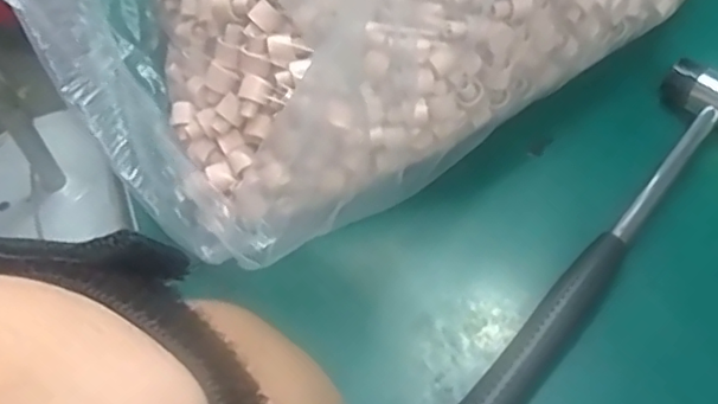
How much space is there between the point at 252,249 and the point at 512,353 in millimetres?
135

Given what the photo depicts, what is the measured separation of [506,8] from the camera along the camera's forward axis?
1.116 ft

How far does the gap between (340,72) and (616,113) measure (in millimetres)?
186

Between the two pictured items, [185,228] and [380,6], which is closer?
[380,6]

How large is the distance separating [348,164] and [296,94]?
46 millimetres

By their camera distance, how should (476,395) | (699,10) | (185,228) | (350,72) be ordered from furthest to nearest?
(699,10)
(185,228)
(350,72)
(476,395)

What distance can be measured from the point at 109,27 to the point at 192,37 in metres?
0.06

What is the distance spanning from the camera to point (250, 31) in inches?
14.37

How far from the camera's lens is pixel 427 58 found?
1.142ft

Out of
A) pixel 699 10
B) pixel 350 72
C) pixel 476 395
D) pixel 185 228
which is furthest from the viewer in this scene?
pixel 699 10

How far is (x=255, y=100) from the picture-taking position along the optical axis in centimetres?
36.2

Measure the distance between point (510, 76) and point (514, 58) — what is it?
10mm

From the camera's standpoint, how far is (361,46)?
13.50 inches

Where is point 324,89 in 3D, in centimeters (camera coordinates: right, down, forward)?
(-1.7, -5.7, 35.3)

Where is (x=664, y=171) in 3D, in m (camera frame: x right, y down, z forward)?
(0.173, -0.018, 0.371)

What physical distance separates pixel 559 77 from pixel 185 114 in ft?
0.70

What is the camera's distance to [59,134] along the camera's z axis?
4.720 ft

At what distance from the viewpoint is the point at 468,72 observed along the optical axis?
1.166 ft

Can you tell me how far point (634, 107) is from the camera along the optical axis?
41.9 cm

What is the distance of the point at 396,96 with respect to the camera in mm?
357

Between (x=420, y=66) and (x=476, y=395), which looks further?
(x=420, y=66)

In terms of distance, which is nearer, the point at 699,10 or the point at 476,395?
the point at 476,395

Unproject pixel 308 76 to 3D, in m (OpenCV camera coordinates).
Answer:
(-0.024, -0.063, 0.351)
